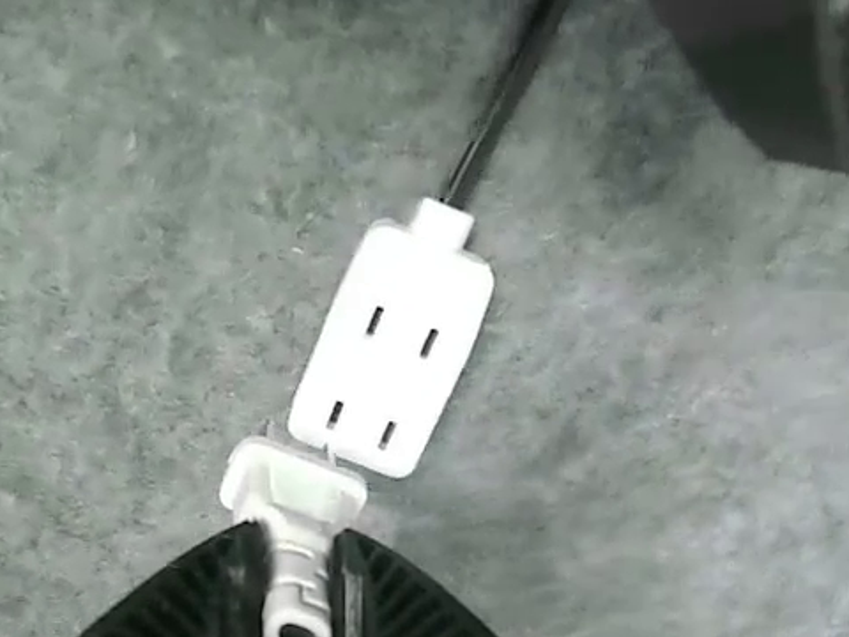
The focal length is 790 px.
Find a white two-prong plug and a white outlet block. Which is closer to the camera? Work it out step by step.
White two-prong plug: pixel (287, 487), depth: about 14.3 cm
White outlet block: pixel (393, 363), depth: about 16.4 cm
Compare the depths: 14.3 < 16.4
Answer: white two-prong plug
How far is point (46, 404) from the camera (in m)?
0.197
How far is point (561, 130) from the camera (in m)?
0.162
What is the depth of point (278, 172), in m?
0.168
